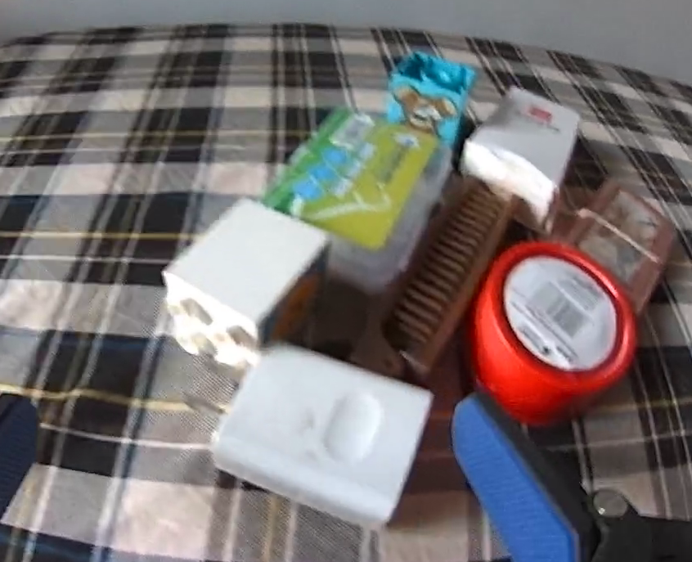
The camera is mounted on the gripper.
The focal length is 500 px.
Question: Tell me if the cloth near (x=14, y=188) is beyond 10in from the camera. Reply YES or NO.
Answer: NO

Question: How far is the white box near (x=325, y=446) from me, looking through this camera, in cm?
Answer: approx. 11.4cm

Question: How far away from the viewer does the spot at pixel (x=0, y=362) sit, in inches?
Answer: approx. 5.3in

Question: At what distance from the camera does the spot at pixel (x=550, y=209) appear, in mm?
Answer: approx. 189mm

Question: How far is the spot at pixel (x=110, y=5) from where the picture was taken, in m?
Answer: approx. 0.303m

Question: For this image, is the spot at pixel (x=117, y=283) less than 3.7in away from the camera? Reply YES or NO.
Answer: NO

